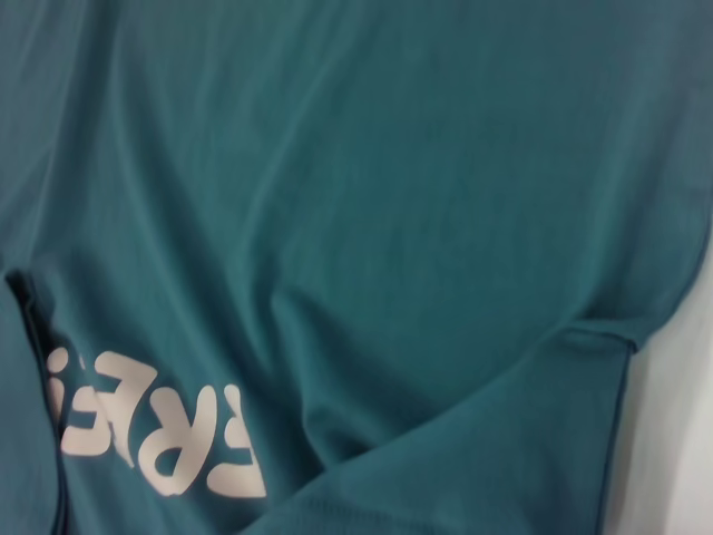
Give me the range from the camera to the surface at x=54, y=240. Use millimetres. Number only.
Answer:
385
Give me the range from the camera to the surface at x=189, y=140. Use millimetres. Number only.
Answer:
350
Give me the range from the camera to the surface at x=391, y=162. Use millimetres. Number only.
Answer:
275
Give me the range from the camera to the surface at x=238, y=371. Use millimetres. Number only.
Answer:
288
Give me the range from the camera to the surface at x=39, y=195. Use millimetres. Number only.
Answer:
413
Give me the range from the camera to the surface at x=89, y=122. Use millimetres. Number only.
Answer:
400
